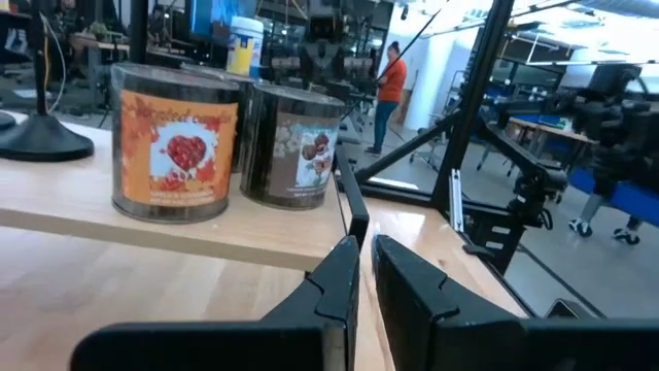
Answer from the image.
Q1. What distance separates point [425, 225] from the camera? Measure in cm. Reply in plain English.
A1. The depth of point [425, 225] is 70.0 cm.

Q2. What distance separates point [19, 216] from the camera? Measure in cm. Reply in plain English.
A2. The depth of point [19, 216] is 18.9 cm.

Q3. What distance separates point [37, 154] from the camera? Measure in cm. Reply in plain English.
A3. The depth of point [37, 154] is 24.9 cm.

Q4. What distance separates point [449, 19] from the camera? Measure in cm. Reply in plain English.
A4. The depth of point [449, 19] is 427.1 cm.

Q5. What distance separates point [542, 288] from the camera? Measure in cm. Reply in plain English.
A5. The depth of point [542, 288] is 241.1 cm.

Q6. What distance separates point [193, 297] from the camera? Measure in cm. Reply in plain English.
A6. The depth of point [193, 297] is 35.9 cm.

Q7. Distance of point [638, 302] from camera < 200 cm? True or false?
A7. false

